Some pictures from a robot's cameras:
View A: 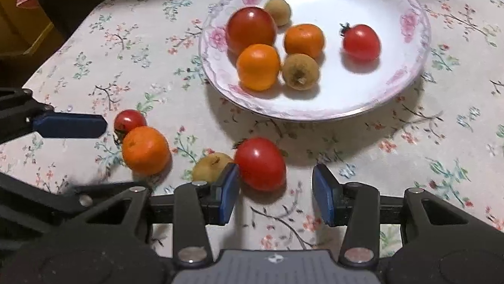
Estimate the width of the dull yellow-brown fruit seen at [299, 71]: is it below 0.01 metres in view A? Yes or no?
No
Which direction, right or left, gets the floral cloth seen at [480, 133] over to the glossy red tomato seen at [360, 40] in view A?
left
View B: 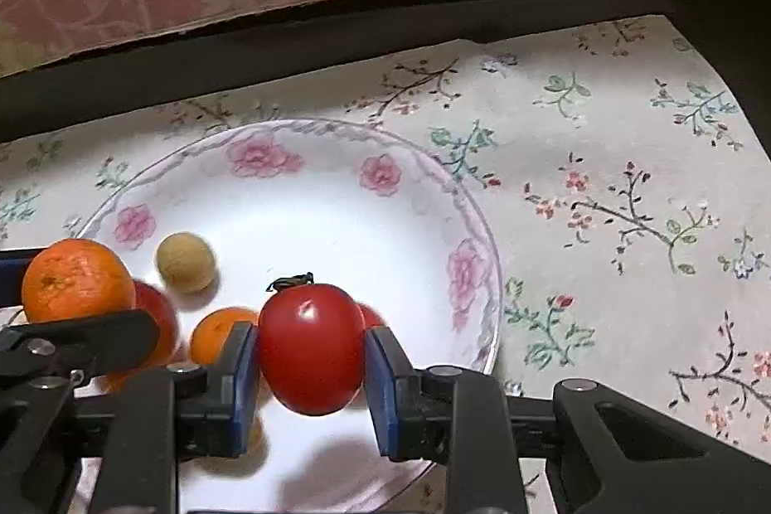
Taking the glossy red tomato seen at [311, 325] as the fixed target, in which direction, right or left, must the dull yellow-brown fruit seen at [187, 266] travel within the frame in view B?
right
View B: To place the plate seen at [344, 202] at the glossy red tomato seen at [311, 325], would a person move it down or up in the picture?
down
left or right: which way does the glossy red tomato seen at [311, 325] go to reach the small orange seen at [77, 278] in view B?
left
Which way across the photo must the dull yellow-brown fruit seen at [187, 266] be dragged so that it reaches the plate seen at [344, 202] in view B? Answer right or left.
right
